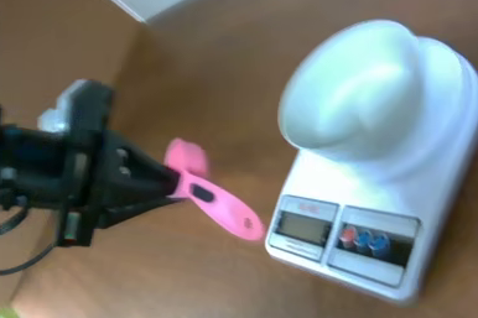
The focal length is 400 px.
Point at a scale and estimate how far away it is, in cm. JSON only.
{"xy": [364, 203], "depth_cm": 34.1}
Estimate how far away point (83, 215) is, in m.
0.288
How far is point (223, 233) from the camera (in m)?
0.495
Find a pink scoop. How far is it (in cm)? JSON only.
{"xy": [216, 201], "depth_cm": 25.6}
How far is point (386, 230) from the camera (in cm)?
31.8
